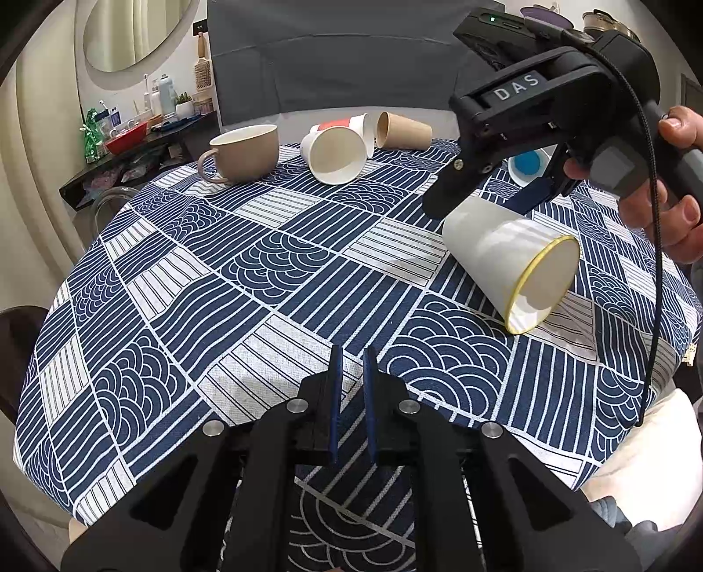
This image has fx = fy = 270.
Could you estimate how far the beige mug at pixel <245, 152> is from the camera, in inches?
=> 12 in
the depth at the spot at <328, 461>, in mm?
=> 65 mm
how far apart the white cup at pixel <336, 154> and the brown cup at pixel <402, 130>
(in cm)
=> 16 cm
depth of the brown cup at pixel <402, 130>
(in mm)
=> 390 mm
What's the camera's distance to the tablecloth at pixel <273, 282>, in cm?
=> 20 cm
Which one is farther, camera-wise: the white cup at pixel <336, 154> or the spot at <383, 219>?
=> the white cup at pixel <336, 154>
